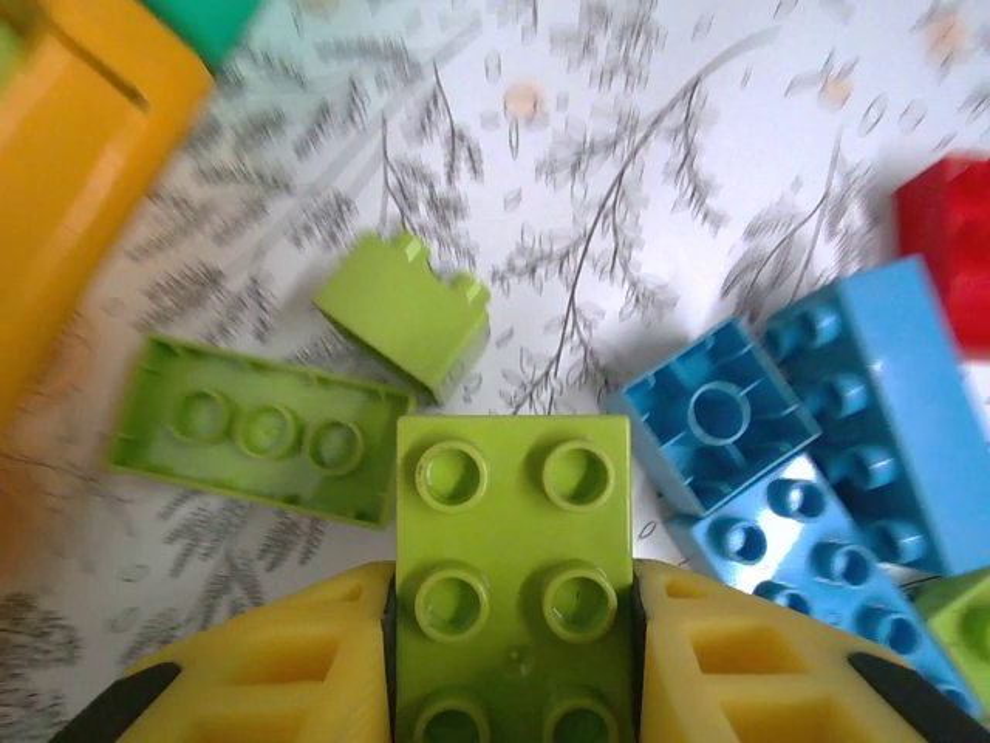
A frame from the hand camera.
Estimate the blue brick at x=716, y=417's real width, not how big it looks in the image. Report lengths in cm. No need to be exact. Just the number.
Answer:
4
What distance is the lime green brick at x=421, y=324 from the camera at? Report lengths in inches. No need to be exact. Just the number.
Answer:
5
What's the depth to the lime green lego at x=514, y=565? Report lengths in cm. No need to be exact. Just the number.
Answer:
8
